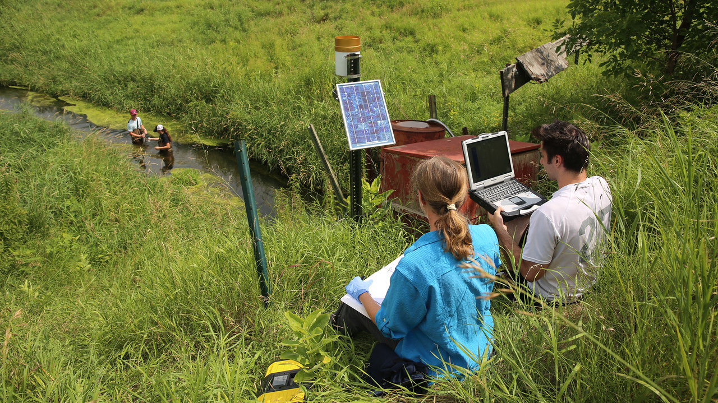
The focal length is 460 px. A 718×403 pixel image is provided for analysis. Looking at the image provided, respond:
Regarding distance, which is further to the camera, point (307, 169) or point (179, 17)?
point (179, 17)

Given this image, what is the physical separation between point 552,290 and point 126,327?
2.42 m

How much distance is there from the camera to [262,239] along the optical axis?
351 cm

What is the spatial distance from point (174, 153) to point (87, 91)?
520 cm

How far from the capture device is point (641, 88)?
493 cm

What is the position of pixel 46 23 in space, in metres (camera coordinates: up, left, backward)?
(6.88, 12.03, -17.78)

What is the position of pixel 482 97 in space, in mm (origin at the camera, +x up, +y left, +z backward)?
(1888, -2250, -8391)

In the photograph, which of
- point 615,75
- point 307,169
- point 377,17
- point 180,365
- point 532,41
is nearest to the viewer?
point 180,365

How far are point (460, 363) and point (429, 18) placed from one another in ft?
40.9

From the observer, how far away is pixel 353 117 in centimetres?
363

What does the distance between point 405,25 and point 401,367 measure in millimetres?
12013

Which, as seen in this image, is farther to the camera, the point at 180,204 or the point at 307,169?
the point at 307,169

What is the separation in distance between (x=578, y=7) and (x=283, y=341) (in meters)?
5.15

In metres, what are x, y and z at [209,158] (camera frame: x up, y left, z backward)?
(0.90, 3.12, -9.62)

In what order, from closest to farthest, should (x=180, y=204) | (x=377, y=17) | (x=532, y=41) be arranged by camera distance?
(x=180, y=204) → (x=532, y=41) → (x=377, y=17)

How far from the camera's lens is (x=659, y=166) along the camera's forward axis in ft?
4.82

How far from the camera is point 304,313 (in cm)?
267

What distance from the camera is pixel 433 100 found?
241 inches

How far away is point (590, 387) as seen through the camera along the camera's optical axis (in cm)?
137

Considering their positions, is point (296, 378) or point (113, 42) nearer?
point (296, 378)

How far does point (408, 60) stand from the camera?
35.1 feet

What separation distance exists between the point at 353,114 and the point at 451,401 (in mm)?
2463

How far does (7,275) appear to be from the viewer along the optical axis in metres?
4.72
